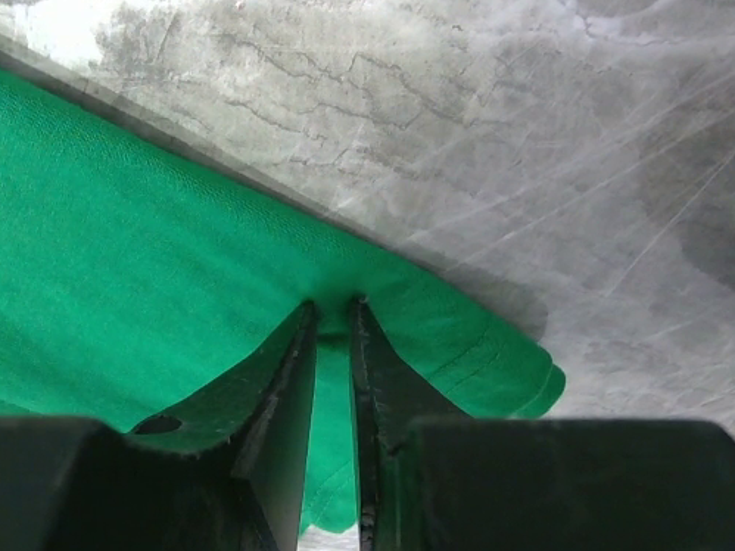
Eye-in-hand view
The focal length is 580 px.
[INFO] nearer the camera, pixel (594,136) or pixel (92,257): Pixel (594,136).
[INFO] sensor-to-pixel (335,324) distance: 150 mm.
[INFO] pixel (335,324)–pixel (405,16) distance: 79 mm.
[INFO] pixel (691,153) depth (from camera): 115 mm.
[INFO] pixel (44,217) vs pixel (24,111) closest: Pixel (24,111).
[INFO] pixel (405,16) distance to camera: 97 mm.
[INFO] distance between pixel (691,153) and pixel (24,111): 132 mm.
